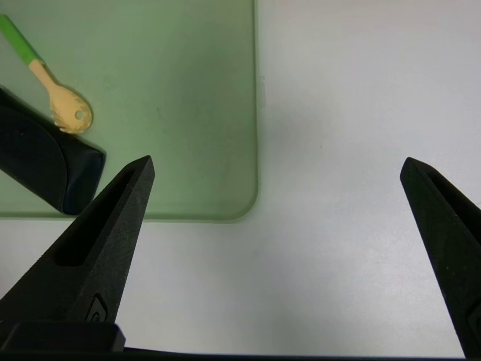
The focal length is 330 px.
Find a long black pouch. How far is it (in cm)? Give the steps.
Location: (52, 163)
Opposite edges: (9, 175), (46, 121)
Span in pixels = √((46 - 9)² + (175 - 121)²) = 65 px
Physical span ≈ 6.7 cm
Depth = focal length · physical span / span in pixels = 330 · 6.7 / 65 = 34.0 cm
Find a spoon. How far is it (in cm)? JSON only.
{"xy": [70, 109], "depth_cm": 34.5}
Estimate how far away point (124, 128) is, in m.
0.345
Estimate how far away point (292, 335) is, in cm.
31.8
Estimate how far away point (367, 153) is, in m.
0.298
